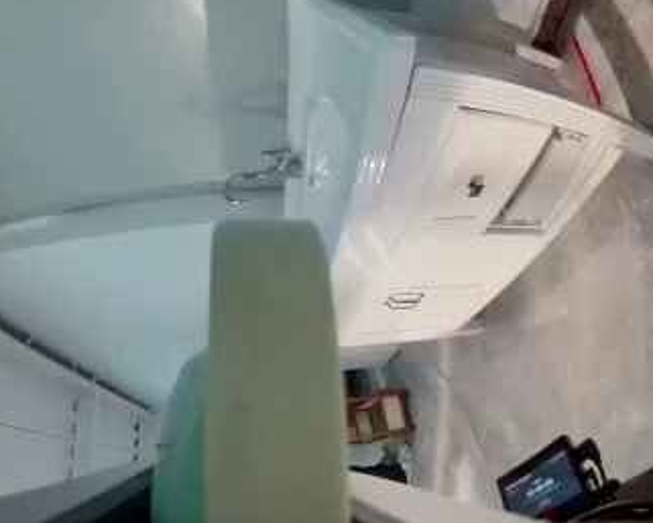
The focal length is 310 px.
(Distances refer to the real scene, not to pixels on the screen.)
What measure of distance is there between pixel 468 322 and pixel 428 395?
64.8 centimetres

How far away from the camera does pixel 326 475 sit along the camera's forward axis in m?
0.065

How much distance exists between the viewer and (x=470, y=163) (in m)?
0.567

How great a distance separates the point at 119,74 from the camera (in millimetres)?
759

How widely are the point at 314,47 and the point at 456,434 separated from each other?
1.684m

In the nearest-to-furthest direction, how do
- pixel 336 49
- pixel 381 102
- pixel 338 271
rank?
pixel 381 102 → pixel 336 49 → pixel 338 271

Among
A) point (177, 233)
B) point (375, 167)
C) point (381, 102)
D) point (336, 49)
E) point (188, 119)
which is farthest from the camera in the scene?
point (177, 233)

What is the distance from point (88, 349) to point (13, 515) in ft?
8.941

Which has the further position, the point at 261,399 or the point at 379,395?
the point at 379,395

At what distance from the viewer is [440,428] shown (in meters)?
1.587

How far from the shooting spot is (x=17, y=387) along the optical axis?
4.737 ft

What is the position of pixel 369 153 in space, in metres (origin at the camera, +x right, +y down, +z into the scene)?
(0.072, -0.169, 0.505)

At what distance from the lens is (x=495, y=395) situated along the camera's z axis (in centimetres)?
123.6

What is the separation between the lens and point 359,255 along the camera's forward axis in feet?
2.374

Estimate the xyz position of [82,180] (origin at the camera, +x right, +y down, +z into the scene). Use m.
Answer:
(-0.961, -0.383, 0.990)

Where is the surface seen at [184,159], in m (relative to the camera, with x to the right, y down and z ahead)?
(-0.520, -0.412, 1.084)

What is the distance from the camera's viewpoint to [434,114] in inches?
18.58

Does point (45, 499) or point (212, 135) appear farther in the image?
point (212, 135)

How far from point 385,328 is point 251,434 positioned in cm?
111.3

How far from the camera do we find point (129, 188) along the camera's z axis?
1102mm

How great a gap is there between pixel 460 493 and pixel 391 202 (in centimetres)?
152.0

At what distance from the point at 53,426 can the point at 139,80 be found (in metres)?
3.031

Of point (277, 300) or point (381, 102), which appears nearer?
point (277, 300)
